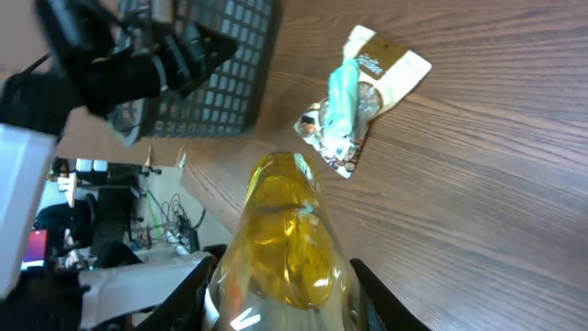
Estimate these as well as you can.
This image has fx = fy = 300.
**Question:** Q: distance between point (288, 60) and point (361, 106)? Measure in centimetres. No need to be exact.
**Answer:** 27 centimeters

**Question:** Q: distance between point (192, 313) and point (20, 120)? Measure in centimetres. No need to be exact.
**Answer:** 36 centimeters

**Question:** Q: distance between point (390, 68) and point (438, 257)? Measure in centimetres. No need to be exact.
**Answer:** 28 centimeters

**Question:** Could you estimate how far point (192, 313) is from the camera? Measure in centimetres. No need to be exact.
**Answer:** 7 centimeters

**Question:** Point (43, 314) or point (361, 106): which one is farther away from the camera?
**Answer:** point (361, 106)

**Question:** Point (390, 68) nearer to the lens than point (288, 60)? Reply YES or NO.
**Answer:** YES

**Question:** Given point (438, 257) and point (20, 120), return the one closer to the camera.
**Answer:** point (20, 120)

